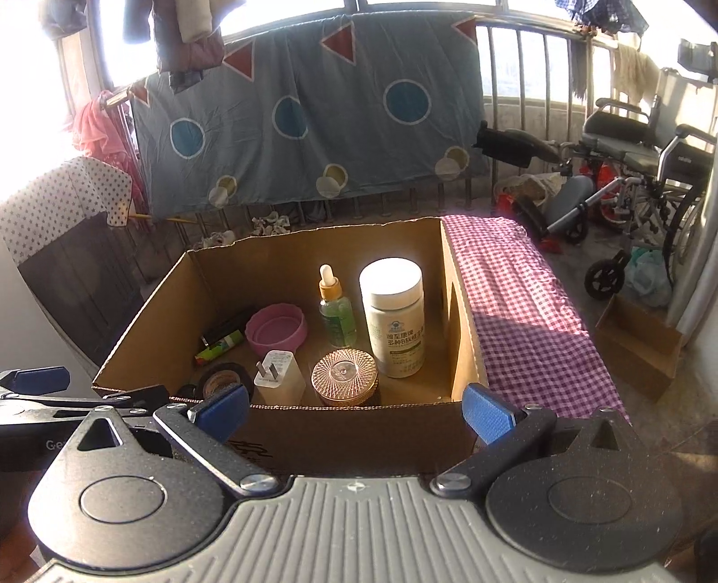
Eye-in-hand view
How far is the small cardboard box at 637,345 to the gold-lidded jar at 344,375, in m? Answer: 0.994m
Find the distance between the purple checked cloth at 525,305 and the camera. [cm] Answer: 35.4cm
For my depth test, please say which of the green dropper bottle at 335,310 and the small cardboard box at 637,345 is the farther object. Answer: the small cardboard box
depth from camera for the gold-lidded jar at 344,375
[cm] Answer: 27.1cm
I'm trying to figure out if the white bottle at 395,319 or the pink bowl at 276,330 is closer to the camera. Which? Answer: the white bottle
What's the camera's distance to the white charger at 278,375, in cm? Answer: 27.7cm
